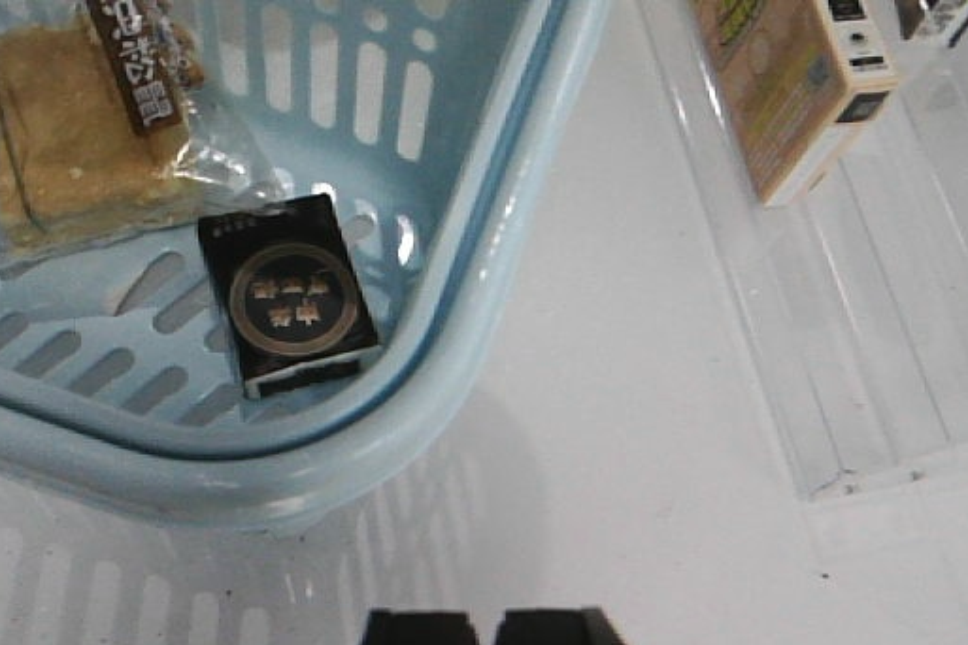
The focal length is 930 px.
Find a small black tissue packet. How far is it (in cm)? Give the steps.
Pixel: (289, 297)
Edge pixels: (265, 211), (315, 377)
Span in the image = sqrt((315 - 265)^2 + (377 - 211)^2) = 173 px
Physical span ≈ 7.3 cm
Depth = focal length * physical span / span in the image = 930 * 7.3 / 173 = 39.2 cm
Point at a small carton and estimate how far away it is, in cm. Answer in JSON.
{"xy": [797, 85], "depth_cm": 40.2}
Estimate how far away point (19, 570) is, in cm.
34.9
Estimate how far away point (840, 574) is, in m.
0.395
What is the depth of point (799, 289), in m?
0.440
